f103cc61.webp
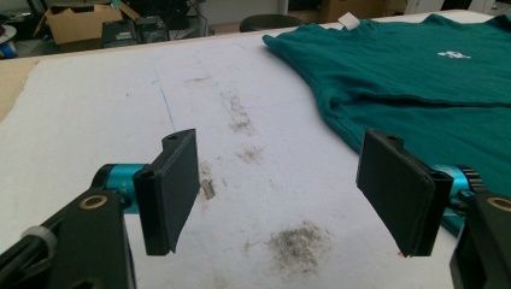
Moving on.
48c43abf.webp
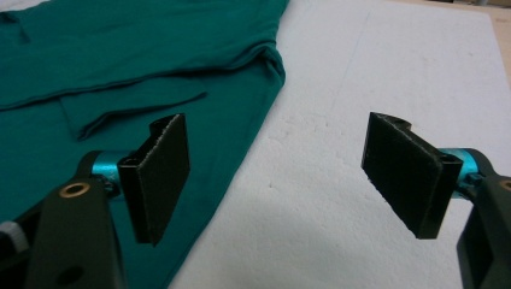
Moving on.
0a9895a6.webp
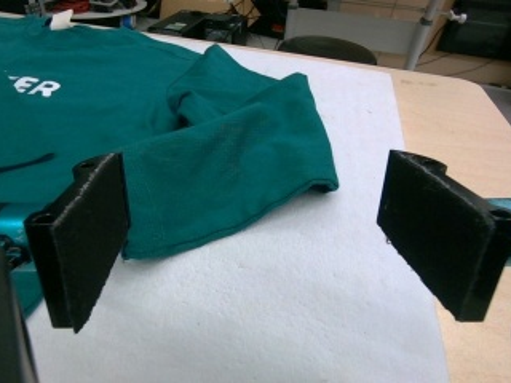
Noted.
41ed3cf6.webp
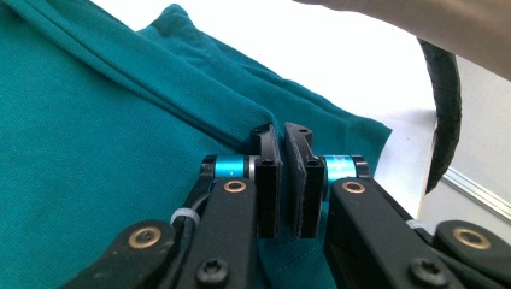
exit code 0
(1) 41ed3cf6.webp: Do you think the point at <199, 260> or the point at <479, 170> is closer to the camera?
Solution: the point at <199, 260>
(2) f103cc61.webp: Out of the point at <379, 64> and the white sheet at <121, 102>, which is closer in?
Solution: the white sheet at <121, 102>
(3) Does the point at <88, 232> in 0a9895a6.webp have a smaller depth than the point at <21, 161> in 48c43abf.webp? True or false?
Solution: true
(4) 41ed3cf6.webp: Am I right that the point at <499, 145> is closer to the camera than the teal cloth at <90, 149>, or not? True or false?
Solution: false
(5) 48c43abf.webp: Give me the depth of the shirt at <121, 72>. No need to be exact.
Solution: about 23 cm
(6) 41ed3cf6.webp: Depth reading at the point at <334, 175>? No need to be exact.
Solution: about 9 cm
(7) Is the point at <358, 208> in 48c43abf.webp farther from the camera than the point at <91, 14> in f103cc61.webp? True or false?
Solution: false
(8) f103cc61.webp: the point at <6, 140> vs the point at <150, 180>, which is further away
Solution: the point at <6, 140>
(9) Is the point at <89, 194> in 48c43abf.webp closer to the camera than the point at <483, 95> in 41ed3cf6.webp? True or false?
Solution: true
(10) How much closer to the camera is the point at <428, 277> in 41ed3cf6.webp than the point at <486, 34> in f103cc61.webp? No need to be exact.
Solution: 36 cm
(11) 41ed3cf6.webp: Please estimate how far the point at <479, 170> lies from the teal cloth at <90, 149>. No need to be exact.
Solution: about 137 cm
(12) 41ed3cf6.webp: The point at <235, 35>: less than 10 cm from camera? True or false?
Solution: false
